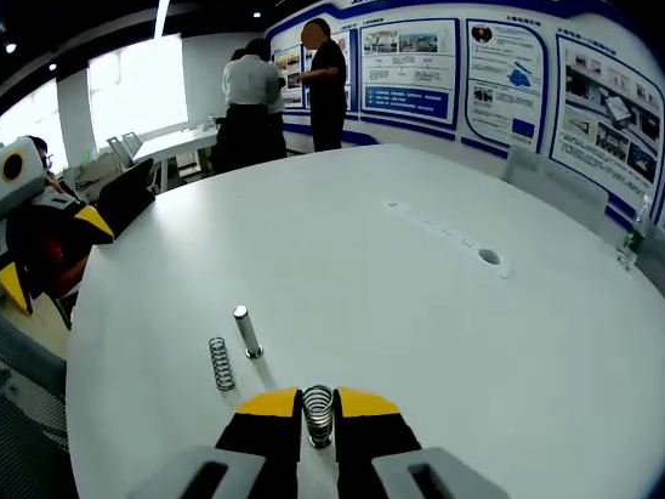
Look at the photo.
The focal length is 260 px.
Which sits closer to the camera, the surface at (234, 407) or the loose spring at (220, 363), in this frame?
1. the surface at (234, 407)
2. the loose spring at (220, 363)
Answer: 1
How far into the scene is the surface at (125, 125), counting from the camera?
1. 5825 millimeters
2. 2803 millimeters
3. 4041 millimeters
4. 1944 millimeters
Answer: 2
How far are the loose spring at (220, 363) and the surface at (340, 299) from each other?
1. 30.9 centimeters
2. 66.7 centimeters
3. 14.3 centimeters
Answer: 3
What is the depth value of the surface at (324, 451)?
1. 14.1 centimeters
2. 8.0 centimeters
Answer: 1
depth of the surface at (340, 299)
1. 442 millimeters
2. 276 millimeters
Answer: 2
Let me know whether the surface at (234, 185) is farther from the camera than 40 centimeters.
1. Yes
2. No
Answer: 1
